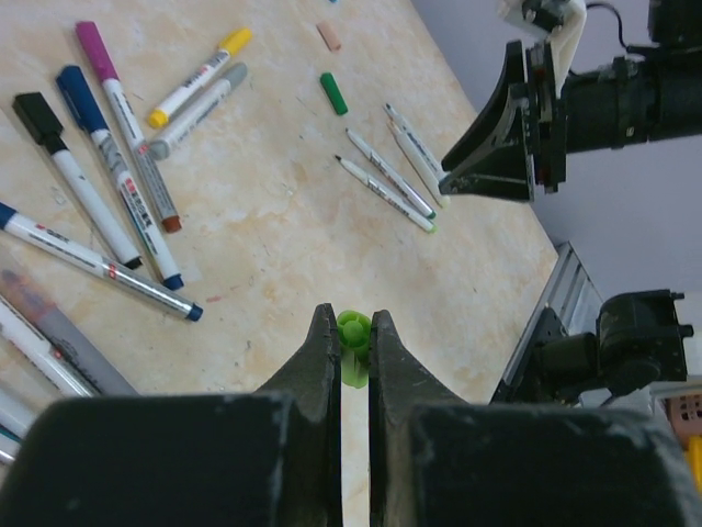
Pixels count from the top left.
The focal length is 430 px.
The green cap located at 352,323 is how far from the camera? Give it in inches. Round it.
about 5 inches
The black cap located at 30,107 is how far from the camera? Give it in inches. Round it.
about 9 inches
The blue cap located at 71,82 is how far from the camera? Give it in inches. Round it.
about 9 inches
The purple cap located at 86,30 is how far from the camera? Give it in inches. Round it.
about 10 inches
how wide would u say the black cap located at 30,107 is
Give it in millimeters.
about 15 millimeters
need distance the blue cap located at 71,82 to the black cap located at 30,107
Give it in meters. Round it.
about 0.03 meters
